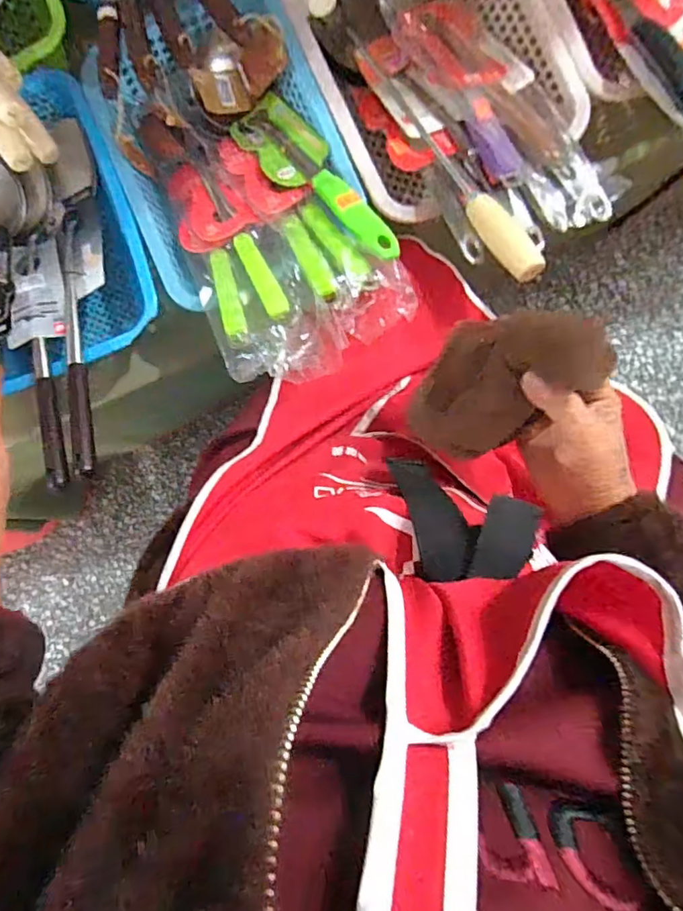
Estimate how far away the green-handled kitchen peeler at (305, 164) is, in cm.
54.1
